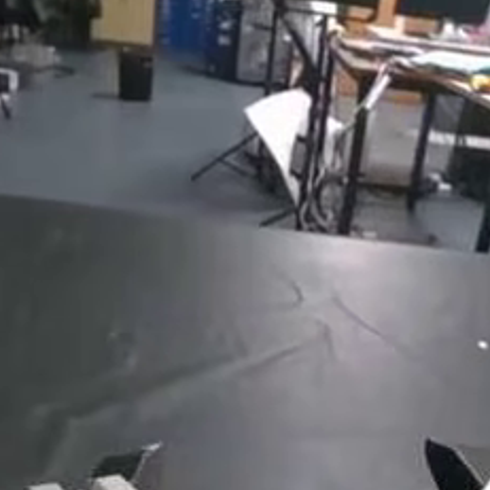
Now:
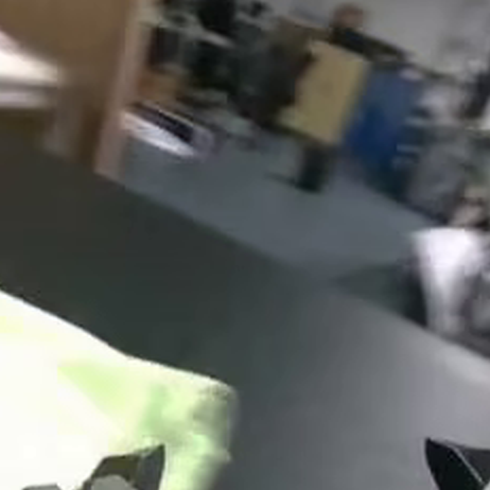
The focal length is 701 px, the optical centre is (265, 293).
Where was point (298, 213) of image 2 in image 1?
[129, 127]
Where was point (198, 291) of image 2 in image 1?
out of view
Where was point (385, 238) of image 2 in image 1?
[224, 123]
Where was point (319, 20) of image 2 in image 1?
out of view
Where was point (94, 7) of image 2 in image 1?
out of view
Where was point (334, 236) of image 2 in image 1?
[174, 137]
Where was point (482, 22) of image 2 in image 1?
out of view
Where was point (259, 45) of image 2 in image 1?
out of view
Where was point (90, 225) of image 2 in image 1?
out of view
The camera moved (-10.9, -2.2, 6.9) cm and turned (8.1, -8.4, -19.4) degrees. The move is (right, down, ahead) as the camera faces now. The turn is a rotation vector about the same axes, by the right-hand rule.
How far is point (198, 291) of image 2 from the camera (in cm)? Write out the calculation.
Same point in image 1: out of view, so can't triangulate
Depth by eye ≈ 46.2 cm
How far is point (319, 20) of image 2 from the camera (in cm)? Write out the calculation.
Same point in image 1: out of view, so can't triangulate
Depth by eye ≈ 724.6 cm
